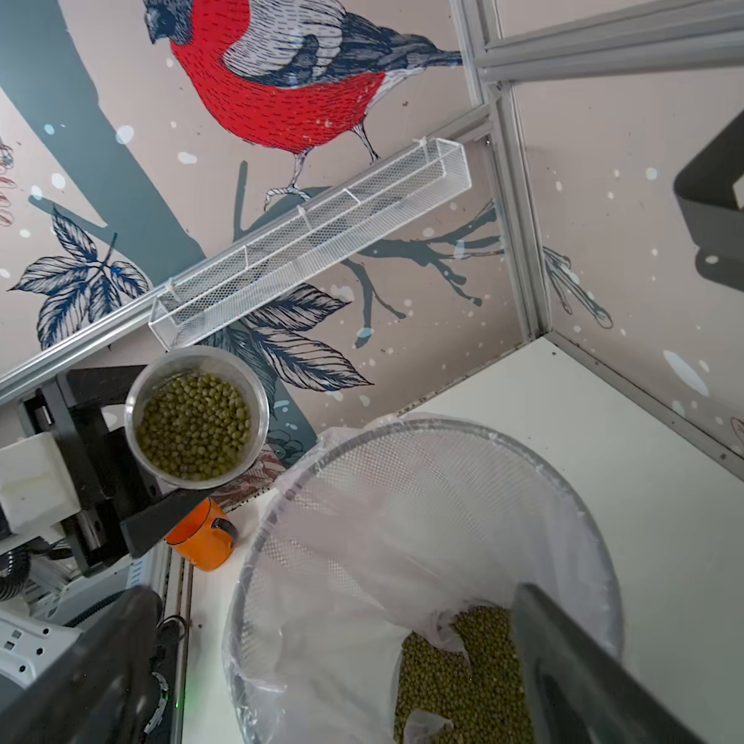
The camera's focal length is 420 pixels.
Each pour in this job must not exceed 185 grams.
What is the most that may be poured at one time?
185 grams
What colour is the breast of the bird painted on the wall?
Bright red
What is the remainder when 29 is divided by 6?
The remainder is 5.
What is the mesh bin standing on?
A white tabletop
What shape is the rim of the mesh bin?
The rim of the mesh bin is round.
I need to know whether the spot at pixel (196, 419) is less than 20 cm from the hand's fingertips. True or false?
true
